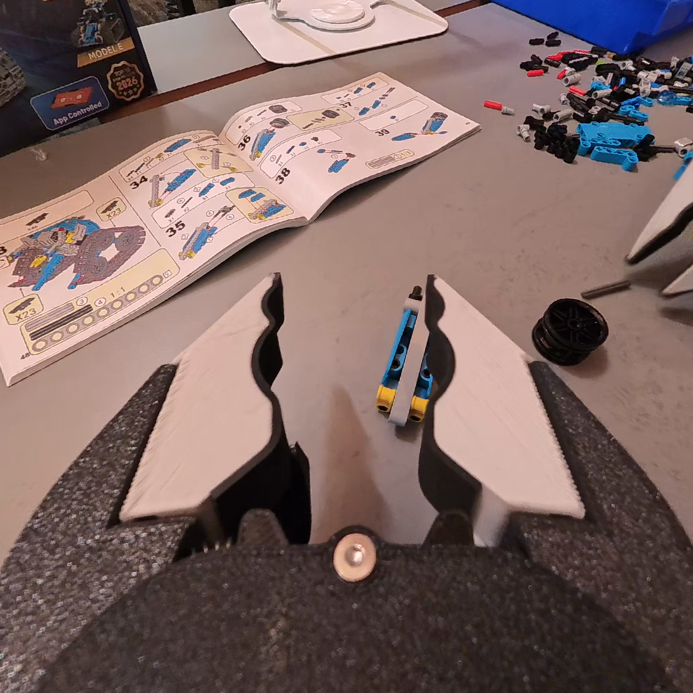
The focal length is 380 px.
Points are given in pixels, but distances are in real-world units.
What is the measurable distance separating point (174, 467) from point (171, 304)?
0.566 ft

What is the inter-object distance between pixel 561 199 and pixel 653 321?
0.109 metres

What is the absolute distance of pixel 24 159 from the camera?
0.942 ft

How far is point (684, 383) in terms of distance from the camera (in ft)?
0.625

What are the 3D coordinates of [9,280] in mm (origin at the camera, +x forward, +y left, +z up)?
(228, 199, 41)

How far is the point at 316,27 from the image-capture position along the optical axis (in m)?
0.395

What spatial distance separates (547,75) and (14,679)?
19.55 inches

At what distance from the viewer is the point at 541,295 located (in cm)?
22.0

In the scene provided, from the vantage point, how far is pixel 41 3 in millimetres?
242

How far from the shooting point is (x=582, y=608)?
49 mm

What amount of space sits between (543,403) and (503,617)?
4.5 cm

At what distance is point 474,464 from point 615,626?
27 millimetres

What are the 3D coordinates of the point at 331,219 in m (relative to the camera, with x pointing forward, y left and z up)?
(0.253, 0.010, 0.090)

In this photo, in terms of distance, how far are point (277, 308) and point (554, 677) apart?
0.106 m

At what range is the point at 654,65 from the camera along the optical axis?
34.7cm

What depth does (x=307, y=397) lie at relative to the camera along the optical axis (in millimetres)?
192

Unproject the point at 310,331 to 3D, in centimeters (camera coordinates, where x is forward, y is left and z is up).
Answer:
(21.0, 2.0, 1.0)

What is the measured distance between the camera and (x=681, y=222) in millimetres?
194
